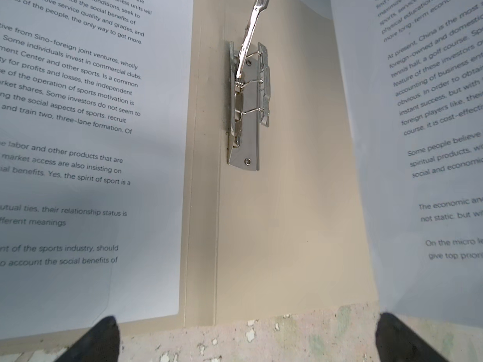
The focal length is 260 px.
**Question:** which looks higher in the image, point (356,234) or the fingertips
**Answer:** Point (356,234).

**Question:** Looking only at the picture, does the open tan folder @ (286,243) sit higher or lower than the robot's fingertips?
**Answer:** Higher.

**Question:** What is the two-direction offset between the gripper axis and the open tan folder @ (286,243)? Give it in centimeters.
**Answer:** 4 cm to the right, 6 cm down.

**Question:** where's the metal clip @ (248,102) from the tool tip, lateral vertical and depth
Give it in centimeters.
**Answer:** 0 cm to the right, 4 cm up, 16 cm forward.

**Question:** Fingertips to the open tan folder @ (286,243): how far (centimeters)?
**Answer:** 13 cm.

